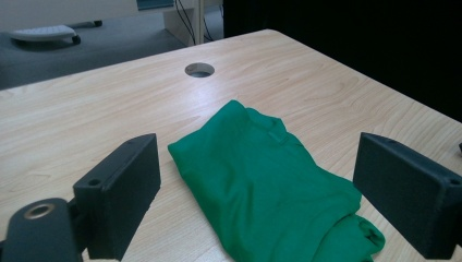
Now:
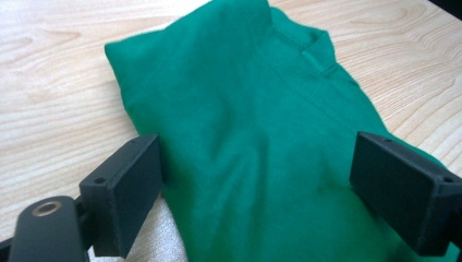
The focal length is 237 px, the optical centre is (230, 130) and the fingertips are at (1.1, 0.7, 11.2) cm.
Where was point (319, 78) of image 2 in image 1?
[278, 145]
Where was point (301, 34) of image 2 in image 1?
[267, 121]
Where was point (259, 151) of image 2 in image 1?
[248, 189]
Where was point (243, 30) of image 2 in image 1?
[234, 126]
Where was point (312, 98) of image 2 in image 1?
[274, 158]
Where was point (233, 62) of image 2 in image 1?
[231, 145]
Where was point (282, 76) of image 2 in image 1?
[258, 148]
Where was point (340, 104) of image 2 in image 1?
[290, 159]
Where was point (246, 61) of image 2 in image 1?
[238, 143]
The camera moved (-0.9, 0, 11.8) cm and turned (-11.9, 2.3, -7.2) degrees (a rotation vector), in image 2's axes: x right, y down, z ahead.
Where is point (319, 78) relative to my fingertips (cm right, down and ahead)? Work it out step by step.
In image 1: (278, 145)
Lens distortion: small
With the camera's turn undone = (278, 145) rotated by (11.9, -2.3, 7.2) degrees = (269, 101)
Shift in x = 269 - 319 = -50 px
Pixels from centre = 269 - 230 = 39 px
Depth = (focal length × move right - pixels from centre × move ahead) / shift = (237 × (-0.9) - 39 × 11.8) / (-50) = (-213.3 - 460.2) / (-50) = -673.5 / (-50) = 13.5 cm
Right of the camera = (x - centre x) × depth / focal length = (319 - 230) × 13.5 / 237 = 5.1 cm
Down from the camera = (y - centre y) × depth / focal length = (78 - 130) × 13.5 / 237 = -3.0 cm
Offset = (right, down, depth) - fingertips = (5.1, -3.0, 13.5) - (1.1, 0.7, 11.2) = (4.0, -3.7, 2.3) cm
If I closed now, would that point be between the fingertips? no
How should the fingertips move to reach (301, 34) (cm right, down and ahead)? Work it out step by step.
In image 1: (267, 121)
Lens distortion: small
With the camera's turn undone = (267, 121) rotated by (11.9, -2.3, 7.2) degrees = (262, 75)
Shift in y = 75 - 34 = 41 px
Pixels from centre = 75 - 130 = -55 px
Depth = (focal length × move down - pixels from centre × move ahead) / shift = (237 × 0 - (-55) × 11.8) / 41 = (0 - (-649)) / 41 = 649 / 41 = 15.8 cm
Right of the camera = (x - centre x) × depth / focal length = (301 - 230) × 15.8 / 237 = 4.7 cm
Down from the camera = (y - centre y) × depth / focal length = (34 - 130) × 15.8 / 237 = -6.4 cm
Offset = (right, down, depth) - fingertips = (4.7, -6.4, 15.8) - (1.1, 0.7, 11.2) = (3.6, -7.1, 4.6) cm
If I closed now, would that point be between the fingertips? no
